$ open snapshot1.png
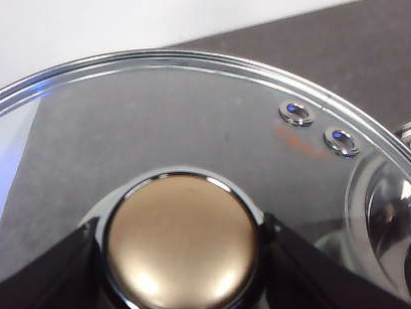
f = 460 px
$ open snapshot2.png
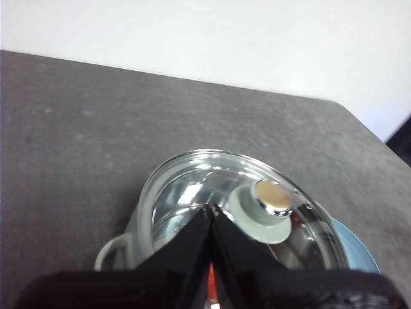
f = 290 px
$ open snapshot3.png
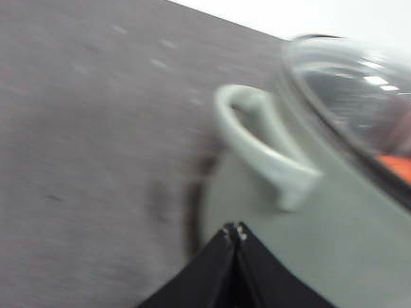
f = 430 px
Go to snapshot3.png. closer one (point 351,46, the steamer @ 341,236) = the steamer @ 341,236
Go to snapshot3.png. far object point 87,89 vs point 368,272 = point 87,89
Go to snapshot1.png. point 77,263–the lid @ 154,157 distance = 20.8 inches
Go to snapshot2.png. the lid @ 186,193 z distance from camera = 14.4 inches
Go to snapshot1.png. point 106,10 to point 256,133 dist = 16.4 inches
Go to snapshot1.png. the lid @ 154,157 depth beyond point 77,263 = 20.7 inches
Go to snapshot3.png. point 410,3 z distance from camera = 32.3 inches
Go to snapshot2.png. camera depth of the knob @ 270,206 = 10.6 inches
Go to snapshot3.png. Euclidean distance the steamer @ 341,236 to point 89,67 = 13.4 inches
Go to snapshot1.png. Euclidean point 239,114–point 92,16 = 15.4 inches
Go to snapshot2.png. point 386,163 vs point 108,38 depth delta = 8.8 inches
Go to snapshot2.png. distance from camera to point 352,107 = 46.7 inches
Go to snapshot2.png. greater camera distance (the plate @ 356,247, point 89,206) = the plate @ 356,247
